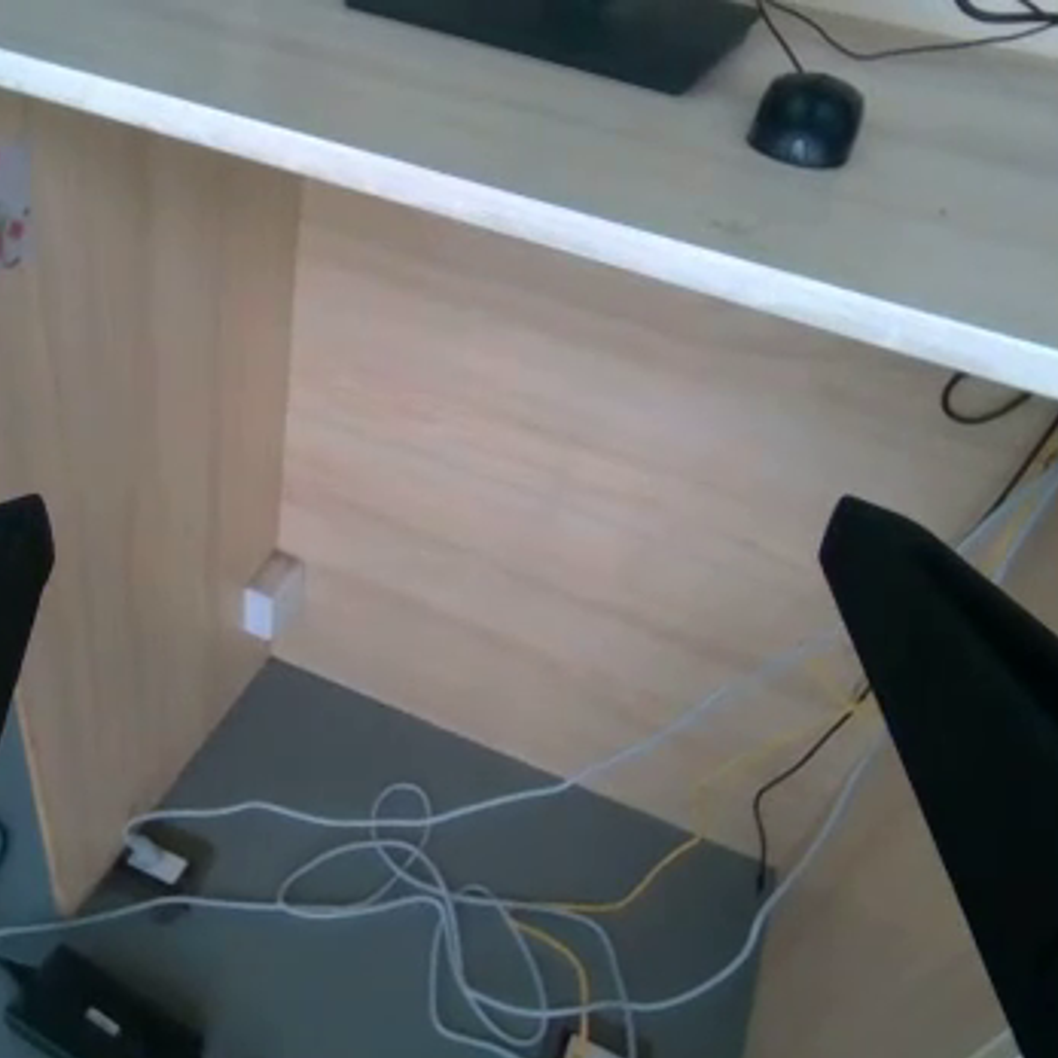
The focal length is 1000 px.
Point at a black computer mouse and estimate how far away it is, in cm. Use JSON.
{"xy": [803, 135], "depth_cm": 47.1}
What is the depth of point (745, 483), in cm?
107.4
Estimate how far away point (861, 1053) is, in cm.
93.6
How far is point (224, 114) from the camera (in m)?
0.365
